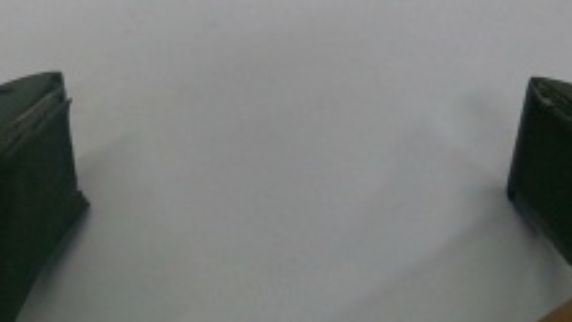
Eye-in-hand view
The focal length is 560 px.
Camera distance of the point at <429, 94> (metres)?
0.118 m
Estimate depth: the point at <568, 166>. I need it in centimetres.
7.7 cm
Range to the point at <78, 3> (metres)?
0.125 m
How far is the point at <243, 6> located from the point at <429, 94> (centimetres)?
4.6 cm
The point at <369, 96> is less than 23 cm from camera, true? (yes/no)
yes
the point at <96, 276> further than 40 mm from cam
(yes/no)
yes
